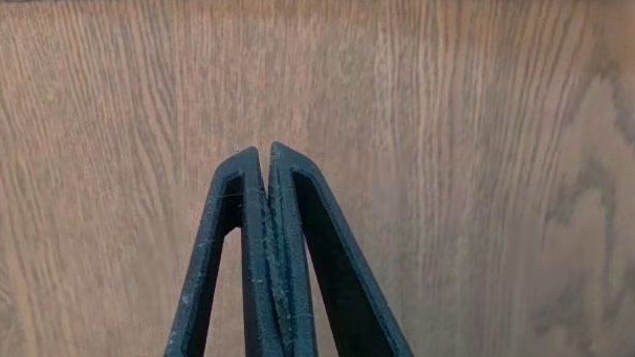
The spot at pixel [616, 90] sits 47 centimetres from the camera.
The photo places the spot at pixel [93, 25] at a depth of 41 centimetres.
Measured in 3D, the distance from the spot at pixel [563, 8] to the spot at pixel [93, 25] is 29 centimetres.
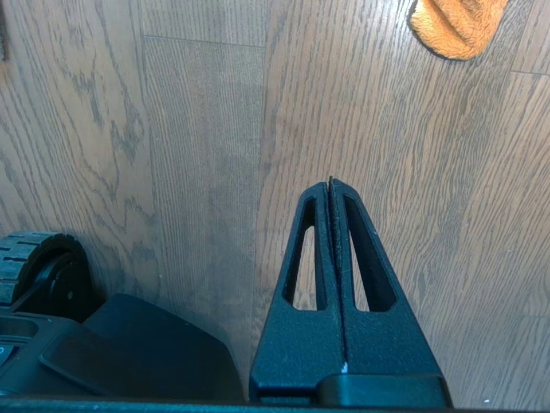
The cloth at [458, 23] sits 32 centimetres from the camera.
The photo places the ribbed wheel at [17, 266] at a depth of 41 centimetres.
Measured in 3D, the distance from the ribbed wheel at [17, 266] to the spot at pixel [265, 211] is 27 centimetres.
